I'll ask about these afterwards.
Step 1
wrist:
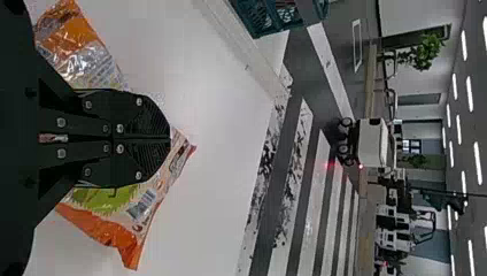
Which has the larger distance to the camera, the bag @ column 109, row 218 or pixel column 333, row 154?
pixel column 333, row 154
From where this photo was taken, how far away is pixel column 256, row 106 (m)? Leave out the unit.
0.58
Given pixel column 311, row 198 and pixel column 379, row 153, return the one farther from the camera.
pixel column 379, row 153
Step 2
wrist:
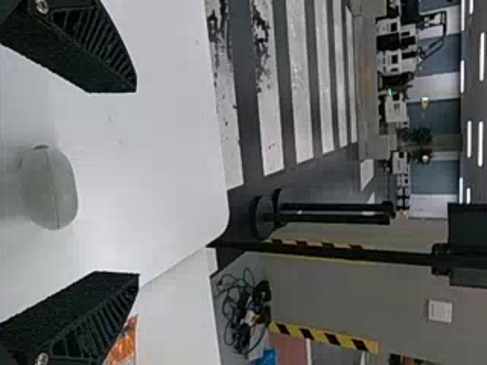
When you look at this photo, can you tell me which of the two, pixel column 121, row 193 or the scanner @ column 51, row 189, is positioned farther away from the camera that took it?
pixel column 121, row 193
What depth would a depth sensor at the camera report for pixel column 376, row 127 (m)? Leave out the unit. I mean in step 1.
4.03
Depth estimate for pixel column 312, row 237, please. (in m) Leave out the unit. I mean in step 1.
3.16
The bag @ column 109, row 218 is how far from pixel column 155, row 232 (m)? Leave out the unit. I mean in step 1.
0.12
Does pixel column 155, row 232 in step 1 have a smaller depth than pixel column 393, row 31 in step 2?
Yes
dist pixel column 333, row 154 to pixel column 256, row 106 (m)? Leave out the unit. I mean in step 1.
3.72
